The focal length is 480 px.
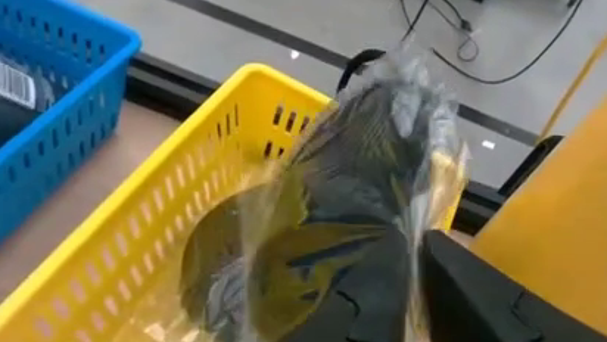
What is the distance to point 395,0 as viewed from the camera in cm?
193.9

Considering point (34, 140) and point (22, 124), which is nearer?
point (34, 140)

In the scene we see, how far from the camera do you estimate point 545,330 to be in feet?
0.19

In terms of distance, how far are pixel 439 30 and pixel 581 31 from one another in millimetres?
799

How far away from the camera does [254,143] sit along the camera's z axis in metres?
0.25

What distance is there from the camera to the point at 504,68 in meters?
1.79

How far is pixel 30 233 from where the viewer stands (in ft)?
0.73

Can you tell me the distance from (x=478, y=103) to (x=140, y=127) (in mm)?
1547

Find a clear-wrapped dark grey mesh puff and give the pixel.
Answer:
(332, 180)

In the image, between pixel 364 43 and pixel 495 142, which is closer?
pixel 495 142

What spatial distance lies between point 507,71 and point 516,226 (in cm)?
186.2

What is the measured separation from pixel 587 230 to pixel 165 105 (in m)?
0.23

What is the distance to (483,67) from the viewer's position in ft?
5.80

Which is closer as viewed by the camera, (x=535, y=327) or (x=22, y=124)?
(x=535, y=327)

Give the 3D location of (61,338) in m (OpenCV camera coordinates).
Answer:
(-0.080, 0.056, 0.171)

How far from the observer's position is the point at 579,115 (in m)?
1.67

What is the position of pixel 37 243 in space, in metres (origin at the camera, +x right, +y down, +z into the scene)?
(-0.113, 0.031, 0.220)

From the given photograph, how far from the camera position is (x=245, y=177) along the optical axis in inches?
10.19
